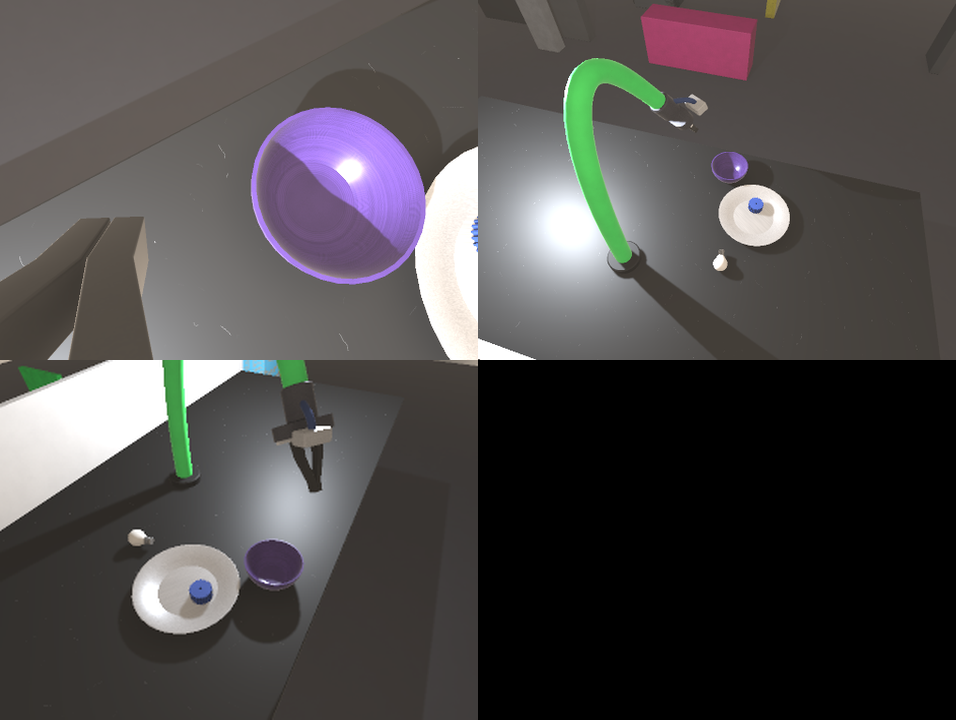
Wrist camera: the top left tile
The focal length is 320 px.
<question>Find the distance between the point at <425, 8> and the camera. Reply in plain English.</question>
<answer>33.3 cm or so.</answer>
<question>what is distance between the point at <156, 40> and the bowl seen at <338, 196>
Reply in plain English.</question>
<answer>104.1 cm or so.</answer>
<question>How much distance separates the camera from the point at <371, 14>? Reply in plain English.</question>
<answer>Around 124.3 cm.</answer>
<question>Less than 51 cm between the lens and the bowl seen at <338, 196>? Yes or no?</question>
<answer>yes</answer>
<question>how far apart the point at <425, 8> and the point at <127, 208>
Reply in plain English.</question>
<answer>approx 35.5 cm</answer>
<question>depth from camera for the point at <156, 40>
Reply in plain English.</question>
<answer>Approximately 109.8 cm.</answer>
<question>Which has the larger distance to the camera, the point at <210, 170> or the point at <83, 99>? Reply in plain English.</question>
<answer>The point at <83, 99> is further away.</answer>
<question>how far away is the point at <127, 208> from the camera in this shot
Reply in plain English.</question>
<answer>Estimated at 24.6 cm.</answer>
